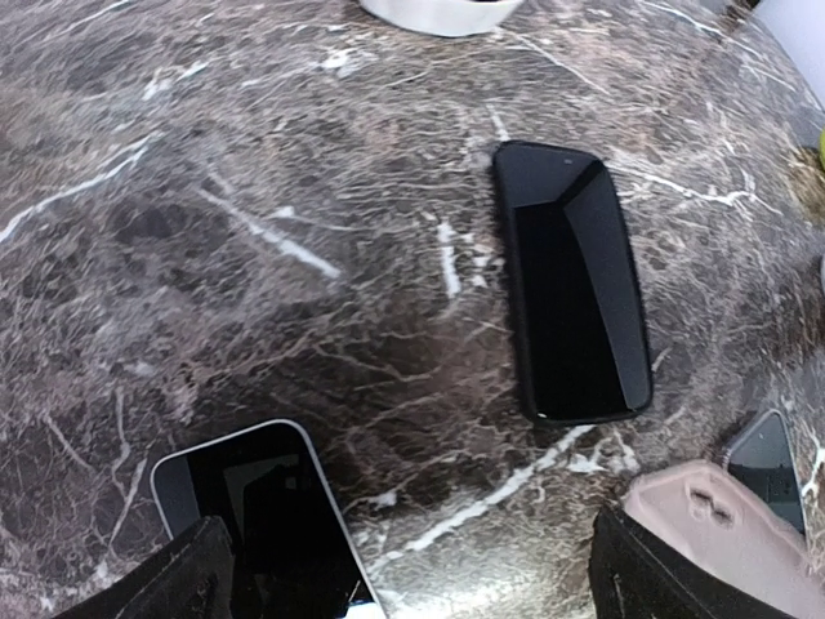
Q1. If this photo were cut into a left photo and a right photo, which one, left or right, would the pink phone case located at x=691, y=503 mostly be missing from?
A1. left

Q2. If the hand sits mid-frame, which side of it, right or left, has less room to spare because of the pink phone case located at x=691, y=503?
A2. right

